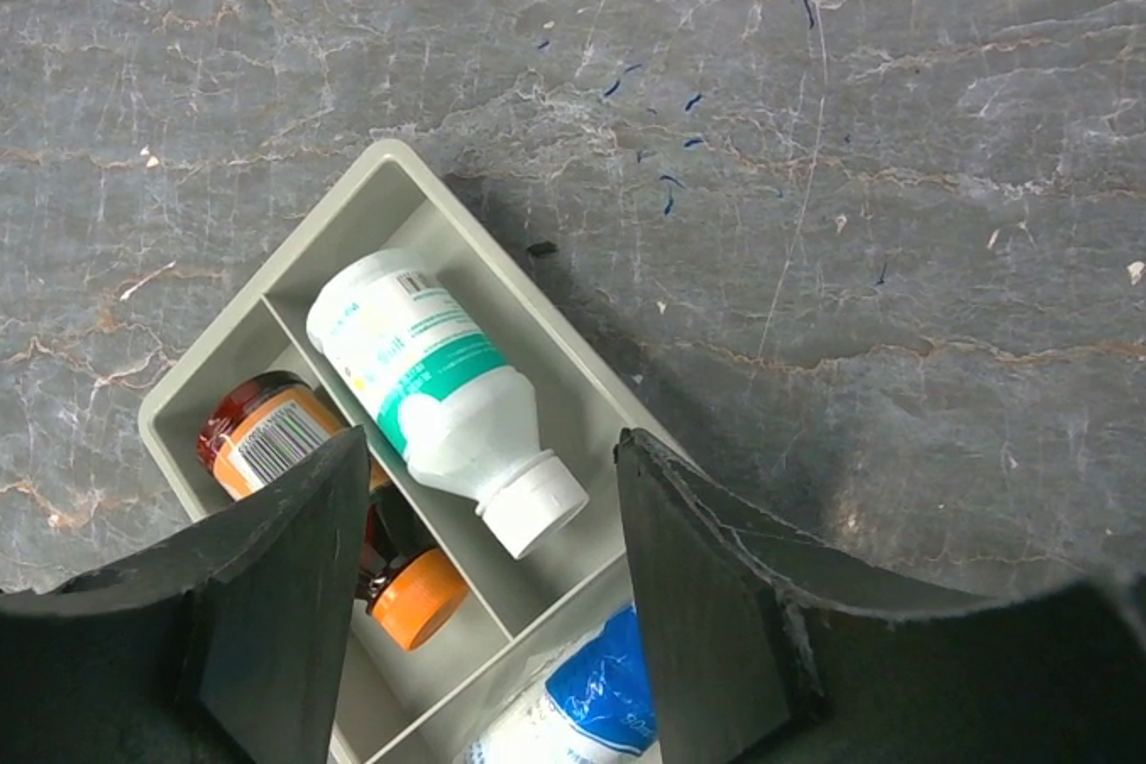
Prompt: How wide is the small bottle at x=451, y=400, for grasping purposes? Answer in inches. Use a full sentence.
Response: The small bottle at x=451, y=400 is roughly 1.7 in across.

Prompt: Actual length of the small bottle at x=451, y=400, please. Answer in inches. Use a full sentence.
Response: Tip to tip, the small bottle at x=451, y=400 measures about 3.9 in.

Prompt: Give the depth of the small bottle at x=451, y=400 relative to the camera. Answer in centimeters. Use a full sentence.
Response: From where the picture was taken, the small bottle at x=451, y=400 is about 20.9 cm away.

